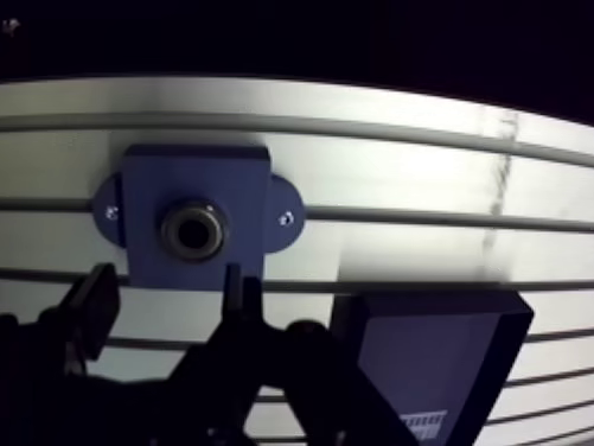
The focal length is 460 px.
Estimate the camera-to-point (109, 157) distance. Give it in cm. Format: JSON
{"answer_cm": 23.4}
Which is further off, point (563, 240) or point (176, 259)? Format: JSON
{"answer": "point (563, 240)"}
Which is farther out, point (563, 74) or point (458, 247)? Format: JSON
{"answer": "point (563, 74)"}
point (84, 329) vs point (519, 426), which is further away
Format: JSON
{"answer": "point (519, 426)"}
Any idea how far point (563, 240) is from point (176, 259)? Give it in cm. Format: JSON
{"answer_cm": 26.8}
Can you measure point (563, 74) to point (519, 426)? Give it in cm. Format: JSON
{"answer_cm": 84.5}
